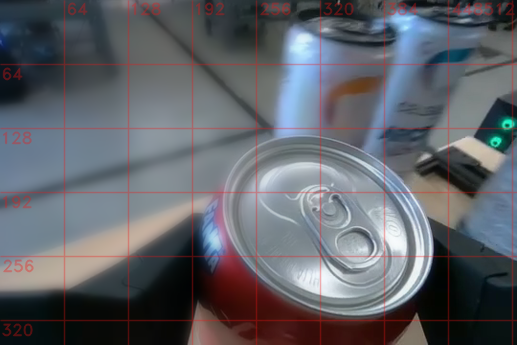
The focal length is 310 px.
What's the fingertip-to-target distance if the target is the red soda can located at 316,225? 3.0 cm
